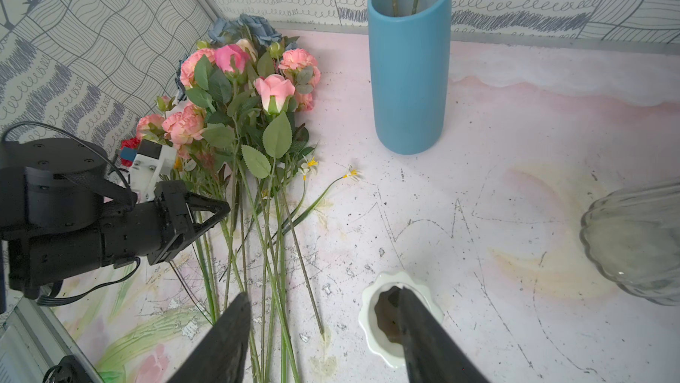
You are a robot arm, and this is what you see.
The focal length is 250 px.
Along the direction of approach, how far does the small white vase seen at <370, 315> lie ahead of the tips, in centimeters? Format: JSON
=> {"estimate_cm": 4.5}
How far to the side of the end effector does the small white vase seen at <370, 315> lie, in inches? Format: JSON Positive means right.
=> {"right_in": 1.3}
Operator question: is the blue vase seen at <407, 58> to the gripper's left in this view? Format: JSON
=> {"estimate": false}
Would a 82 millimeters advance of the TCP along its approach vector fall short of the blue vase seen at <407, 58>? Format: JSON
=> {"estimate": true}
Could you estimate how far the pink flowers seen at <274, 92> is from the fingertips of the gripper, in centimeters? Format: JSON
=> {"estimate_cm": 33.3}
